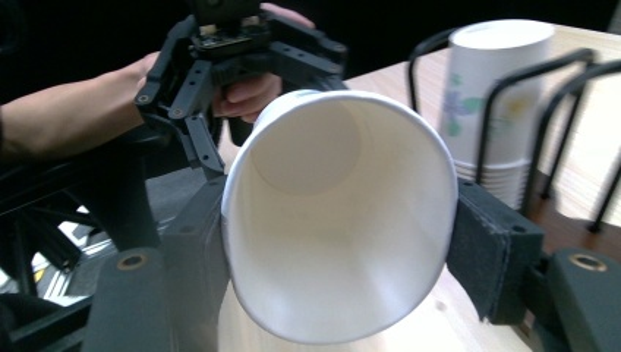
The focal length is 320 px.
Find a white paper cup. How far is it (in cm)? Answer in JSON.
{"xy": [339, 201], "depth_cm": 14.1}
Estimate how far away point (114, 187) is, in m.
0.431
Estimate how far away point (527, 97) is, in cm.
19.2
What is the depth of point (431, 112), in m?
0.405
